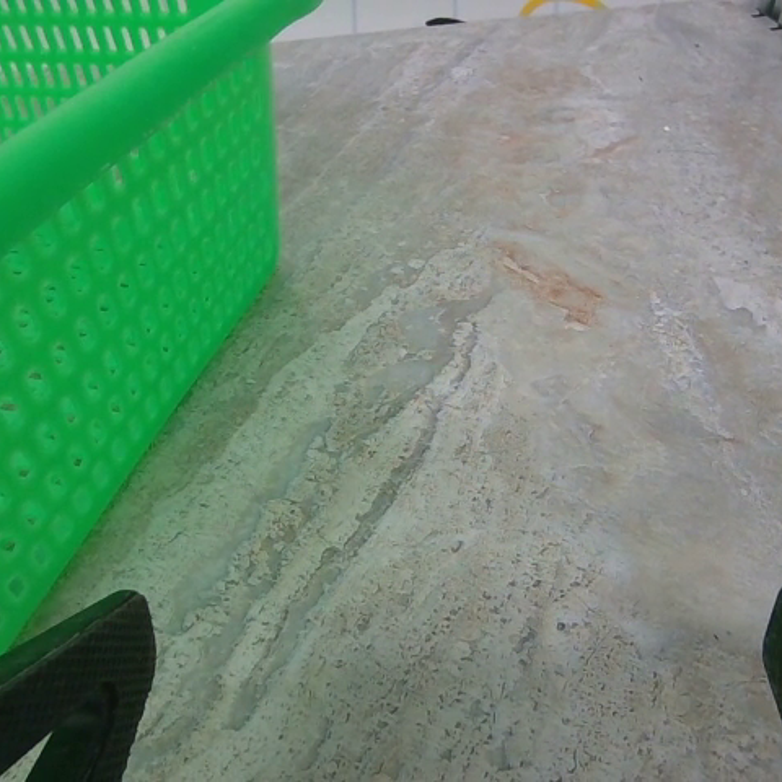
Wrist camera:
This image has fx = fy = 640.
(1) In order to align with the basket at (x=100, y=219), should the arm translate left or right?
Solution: Hmm, left.
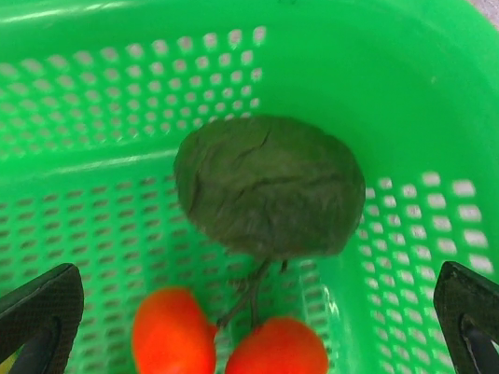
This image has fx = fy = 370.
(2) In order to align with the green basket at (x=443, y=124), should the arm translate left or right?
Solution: Hmm, right.
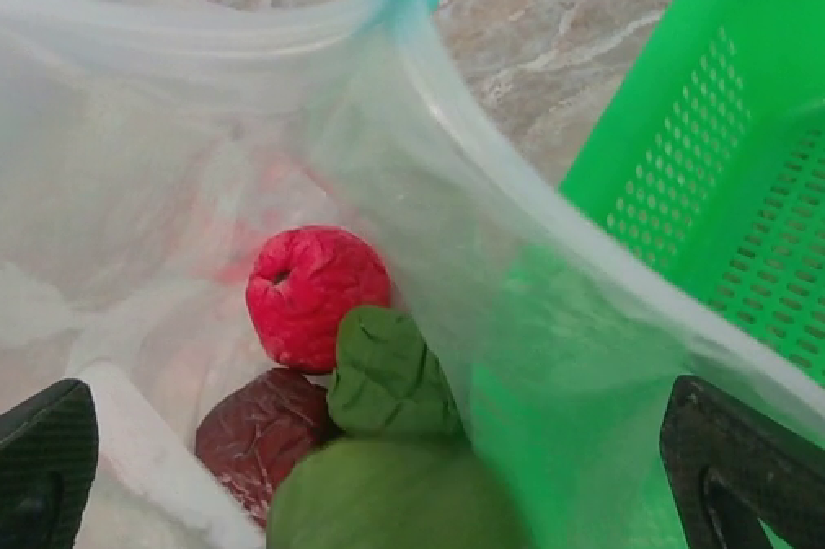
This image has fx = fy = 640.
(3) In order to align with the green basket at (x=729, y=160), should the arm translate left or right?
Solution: Hmm, right.
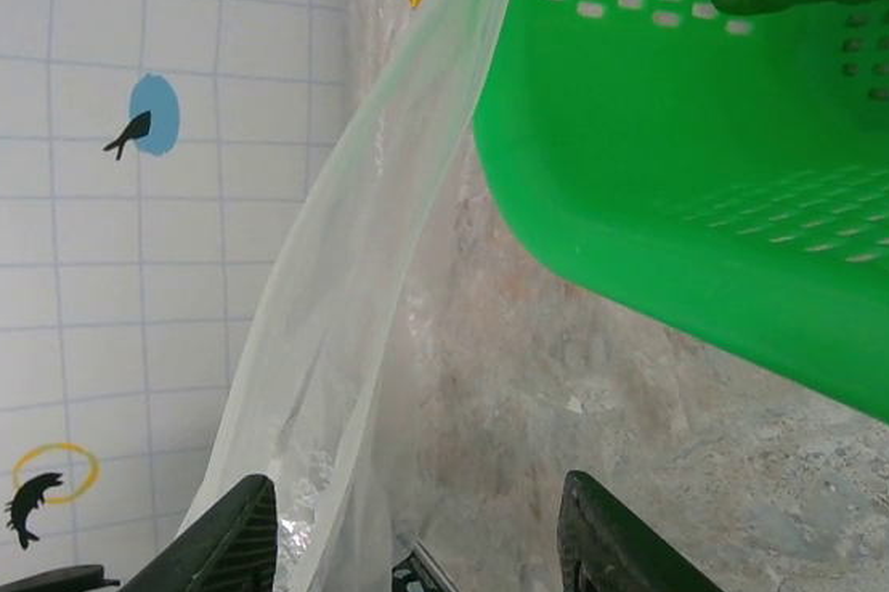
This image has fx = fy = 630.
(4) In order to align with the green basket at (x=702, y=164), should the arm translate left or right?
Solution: Hmm, right.
